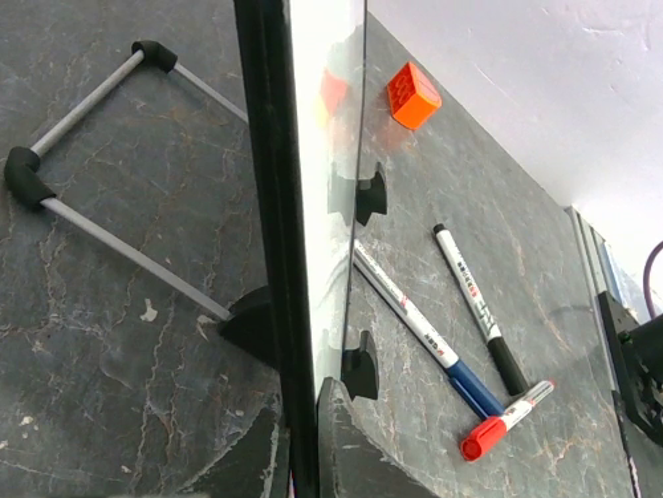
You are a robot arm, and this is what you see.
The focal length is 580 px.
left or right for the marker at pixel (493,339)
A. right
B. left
A. right
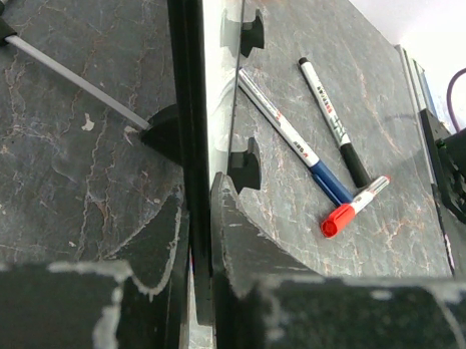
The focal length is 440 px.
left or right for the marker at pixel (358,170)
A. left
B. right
B. right
